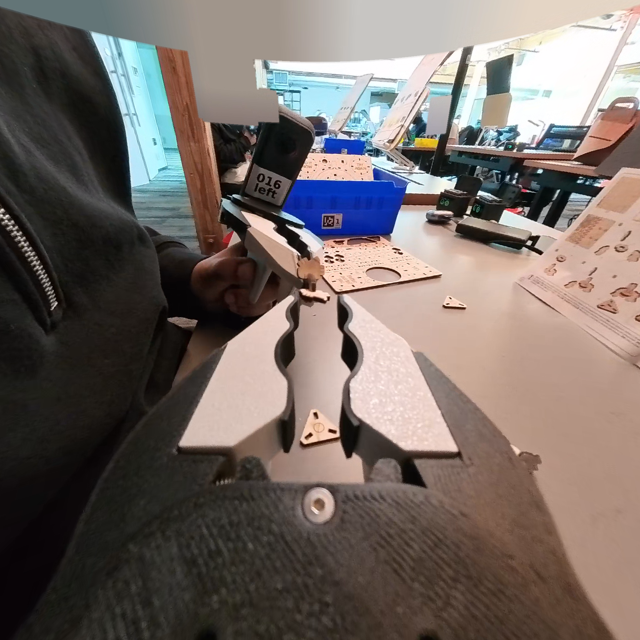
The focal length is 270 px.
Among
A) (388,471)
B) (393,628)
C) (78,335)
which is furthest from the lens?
(78,335)

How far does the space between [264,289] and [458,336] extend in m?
0.213

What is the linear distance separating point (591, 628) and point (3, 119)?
10.58 inches

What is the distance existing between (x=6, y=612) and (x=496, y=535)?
19.7 cm

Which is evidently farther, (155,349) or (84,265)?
(155,349)

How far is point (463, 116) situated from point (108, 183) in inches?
248.47

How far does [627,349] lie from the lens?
0.900ft

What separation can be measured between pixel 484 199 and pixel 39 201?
0.788 metres

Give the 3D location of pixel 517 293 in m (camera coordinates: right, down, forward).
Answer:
(0.280, -0.038, 0.382)

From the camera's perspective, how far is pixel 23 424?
11.6 cm

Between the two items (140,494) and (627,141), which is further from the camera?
(627,141)

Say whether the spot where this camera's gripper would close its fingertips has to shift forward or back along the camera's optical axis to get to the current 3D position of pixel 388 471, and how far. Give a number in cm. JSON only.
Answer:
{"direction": "back", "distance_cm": 9.4}

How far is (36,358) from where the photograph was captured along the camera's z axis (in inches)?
5.03

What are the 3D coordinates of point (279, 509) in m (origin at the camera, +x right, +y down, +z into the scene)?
(-0.007, 0.035, 0.049)

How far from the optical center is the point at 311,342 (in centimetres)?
27.6

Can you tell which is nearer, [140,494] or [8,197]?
[140,494]

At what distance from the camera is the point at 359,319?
0.111 m

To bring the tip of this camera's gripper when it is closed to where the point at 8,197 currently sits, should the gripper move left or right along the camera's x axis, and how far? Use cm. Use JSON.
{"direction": "left", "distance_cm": 13.9}

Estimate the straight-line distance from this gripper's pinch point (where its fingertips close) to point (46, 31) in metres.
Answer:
0.232

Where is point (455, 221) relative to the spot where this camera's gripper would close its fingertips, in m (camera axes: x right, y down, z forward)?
(0.328, -0.224, 0.496)

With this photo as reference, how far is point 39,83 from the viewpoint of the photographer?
160mm

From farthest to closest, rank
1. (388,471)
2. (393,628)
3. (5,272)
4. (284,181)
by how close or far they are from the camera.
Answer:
(284,181)
(5,272)
(388,471)
(393,628)

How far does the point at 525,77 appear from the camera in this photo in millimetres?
4929

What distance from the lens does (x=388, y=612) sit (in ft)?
0.127

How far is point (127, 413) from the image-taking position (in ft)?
0.572

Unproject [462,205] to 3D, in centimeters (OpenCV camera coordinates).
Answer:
(37.0, -29.6, 69.7)

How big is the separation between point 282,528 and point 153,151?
6.131 metres
